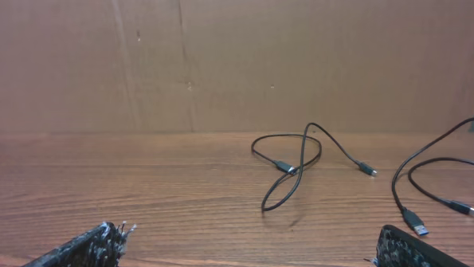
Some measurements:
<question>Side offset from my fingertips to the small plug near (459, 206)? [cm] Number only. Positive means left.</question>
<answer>-29.5</answer>
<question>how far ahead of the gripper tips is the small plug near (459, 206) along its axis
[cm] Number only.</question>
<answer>22.6</answer>
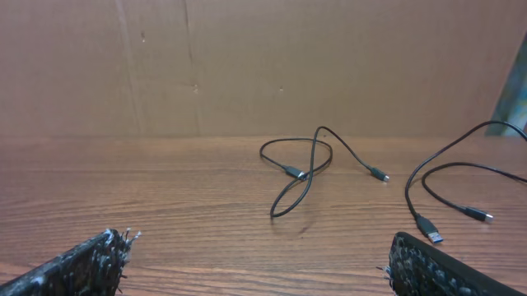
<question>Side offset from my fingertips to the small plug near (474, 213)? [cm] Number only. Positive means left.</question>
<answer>-29.5</answer>
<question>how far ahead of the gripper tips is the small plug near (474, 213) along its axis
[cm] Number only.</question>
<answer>22.6</answer>
